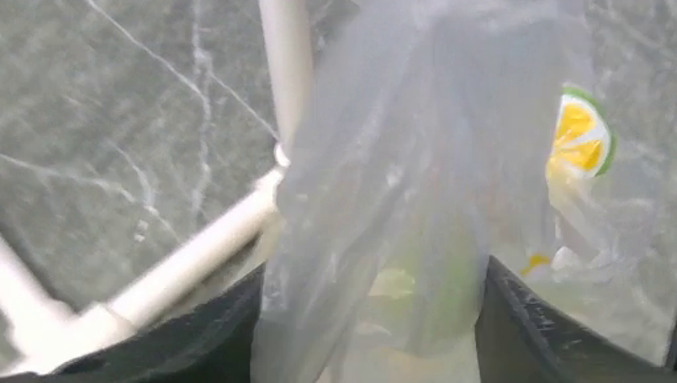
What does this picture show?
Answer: It shows a close, slightly blurry view of a clear plastic bag with a citrus-slice print, in front of pale pipes and a grey veined surface.
Is the separation between the point at (11, 358) and the camera under 18cm? True or false?
Answer: False
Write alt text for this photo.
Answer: A translucent plastic bag held between dark gripper fingers, above a grey marbled surface with cream-colored pipes.
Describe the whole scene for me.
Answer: A cloudy, see-through plastic bag fills the middle of the view, between two dark gripper fingers at the bottom edge. A citrus-slice design in yellow and green shows on the right side of the bag. Behind it are joined cream-colored pipes on a grey surface with white marble-like veins.
